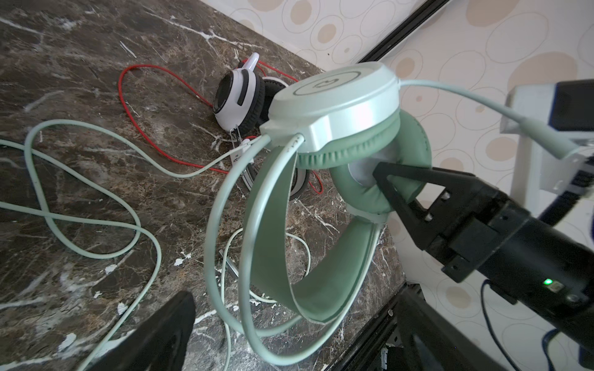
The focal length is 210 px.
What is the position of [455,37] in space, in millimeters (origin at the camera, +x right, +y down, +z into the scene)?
(457, -395, 590)

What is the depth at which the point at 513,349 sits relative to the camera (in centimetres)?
52.0

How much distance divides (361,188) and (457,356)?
0.164 metres

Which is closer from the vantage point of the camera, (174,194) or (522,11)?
(174,194)

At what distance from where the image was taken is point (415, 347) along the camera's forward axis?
0.079m

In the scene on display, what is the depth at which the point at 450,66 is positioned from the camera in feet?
1.973

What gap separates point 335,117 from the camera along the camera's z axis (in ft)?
0.411

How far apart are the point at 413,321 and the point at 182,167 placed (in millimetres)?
310

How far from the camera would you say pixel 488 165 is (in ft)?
1.817

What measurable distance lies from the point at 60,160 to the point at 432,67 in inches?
33.23

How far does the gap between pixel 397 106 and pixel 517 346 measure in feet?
2.441

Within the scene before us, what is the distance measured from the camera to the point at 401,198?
0.192 metres

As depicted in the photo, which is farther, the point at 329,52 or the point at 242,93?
the point at 329,52

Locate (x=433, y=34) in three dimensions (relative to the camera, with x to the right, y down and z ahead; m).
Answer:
(0.420, -0.426, 0.626)

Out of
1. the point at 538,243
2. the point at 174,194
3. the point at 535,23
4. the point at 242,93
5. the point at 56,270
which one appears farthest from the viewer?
the point at 535,23

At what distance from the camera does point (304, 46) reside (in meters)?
0.636

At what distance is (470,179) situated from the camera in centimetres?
15.1

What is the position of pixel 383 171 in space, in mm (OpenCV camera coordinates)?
(85, -12, 198)

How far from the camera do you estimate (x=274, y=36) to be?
576 mm

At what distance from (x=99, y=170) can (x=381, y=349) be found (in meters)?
0.559

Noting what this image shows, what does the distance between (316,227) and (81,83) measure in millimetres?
413

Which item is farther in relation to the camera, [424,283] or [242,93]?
[424,283]

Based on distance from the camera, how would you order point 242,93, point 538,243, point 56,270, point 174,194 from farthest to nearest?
point 242,93
point 174,194
point 56,270
point 538,243
